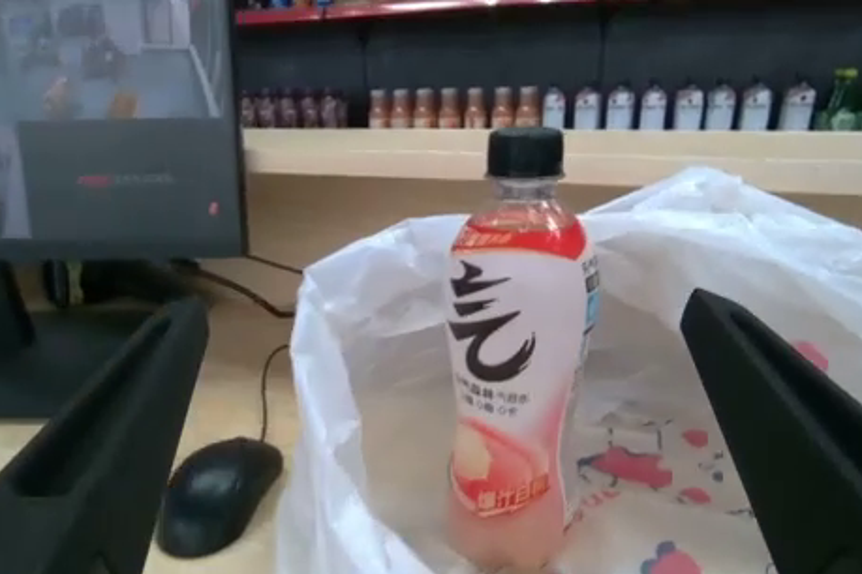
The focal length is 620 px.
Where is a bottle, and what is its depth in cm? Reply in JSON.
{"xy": [523, 289], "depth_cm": 24.3}
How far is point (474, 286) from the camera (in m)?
0.250
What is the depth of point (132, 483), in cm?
8.7
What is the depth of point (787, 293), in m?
0.295
